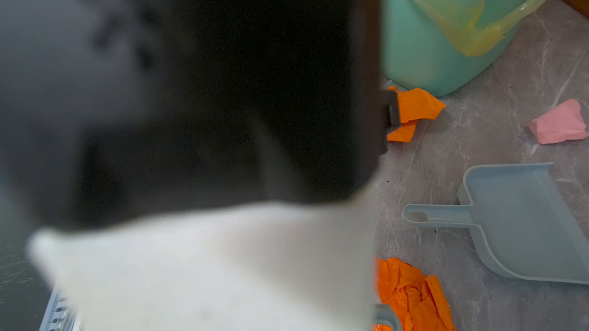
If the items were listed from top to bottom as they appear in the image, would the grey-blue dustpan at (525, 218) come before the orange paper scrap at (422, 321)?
yes

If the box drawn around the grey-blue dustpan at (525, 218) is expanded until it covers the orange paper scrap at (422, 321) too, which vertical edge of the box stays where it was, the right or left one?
right

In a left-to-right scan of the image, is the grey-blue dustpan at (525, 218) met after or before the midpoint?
after

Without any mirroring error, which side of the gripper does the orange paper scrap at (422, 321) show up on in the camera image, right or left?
right

